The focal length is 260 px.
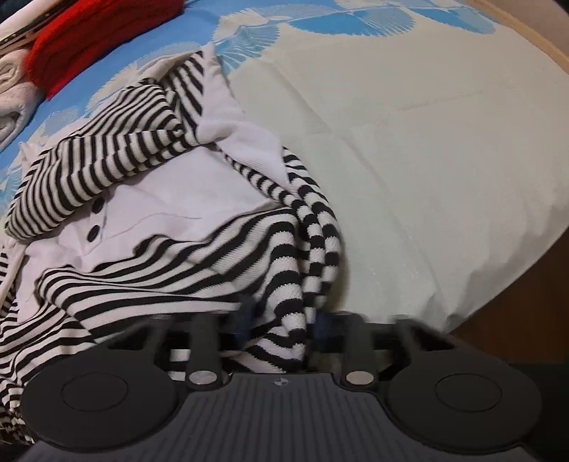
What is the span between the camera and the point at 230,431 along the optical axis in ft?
0.134

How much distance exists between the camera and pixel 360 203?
19.8 cm

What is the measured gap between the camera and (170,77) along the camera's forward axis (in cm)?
30.3

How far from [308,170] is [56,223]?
29.6 centimetres

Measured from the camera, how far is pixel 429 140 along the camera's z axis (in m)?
0.216

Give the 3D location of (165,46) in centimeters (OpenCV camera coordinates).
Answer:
(-27.3, -44.7, 45.3)

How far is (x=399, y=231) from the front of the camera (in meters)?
0.183

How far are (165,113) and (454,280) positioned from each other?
30.6 centimetres

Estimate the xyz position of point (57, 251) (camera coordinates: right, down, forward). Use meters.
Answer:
(-0.247, 0.013, 0.213)

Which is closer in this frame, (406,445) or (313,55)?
(406,445)

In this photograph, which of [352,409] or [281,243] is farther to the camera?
[281,243]

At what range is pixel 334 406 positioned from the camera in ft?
0.158

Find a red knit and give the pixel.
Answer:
(89, 38)

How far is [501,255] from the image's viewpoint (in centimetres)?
16.0

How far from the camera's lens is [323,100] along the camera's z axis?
258mm

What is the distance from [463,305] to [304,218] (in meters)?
0.130

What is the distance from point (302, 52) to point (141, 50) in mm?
488

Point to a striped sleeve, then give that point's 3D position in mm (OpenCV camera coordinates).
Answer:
(320, 242), at (21, 2, 148)

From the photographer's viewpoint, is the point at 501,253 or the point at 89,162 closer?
the point at 501,253
